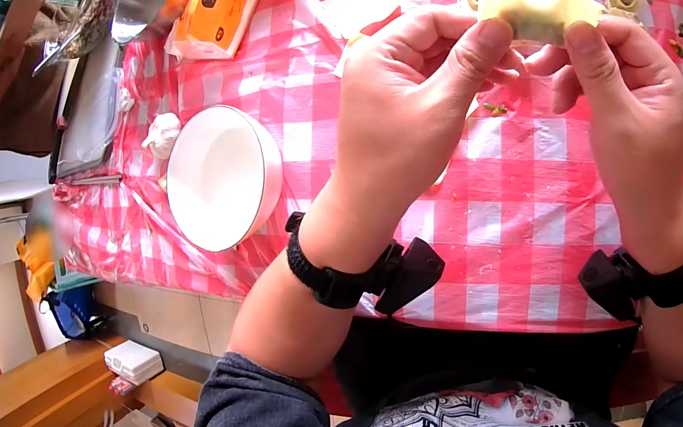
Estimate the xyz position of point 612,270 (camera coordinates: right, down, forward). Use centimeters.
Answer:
(18.6, 3.9, 17.7)

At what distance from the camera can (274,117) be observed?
331 millimetres

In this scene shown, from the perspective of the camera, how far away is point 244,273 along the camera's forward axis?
36.6cm

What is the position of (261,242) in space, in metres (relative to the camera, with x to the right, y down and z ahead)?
(-0.086, 0.029, 0.354)

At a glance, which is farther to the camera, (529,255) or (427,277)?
(529,255)

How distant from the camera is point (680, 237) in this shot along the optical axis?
5.00 inches

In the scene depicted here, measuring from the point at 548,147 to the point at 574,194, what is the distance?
0.05 meters

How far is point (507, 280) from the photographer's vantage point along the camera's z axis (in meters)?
0.27

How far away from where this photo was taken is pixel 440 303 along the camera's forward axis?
294 millimetres

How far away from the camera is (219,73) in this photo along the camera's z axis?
35.2 centimetres

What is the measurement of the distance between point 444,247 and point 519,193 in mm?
82

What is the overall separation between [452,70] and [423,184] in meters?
0.06

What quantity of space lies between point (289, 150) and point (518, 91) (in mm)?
219

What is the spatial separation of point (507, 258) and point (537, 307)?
0.188 feet

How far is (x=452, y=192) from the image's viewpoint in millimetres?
278

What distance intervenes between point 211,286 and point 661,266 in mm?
446

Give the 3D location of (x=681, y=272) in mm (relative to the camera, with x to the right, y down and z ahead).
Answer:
(225, 39, 139)

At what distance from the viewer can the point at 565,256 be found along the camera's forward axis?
9.78 inches

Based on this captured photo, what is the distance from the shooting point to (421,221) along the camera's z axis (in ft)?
0.96
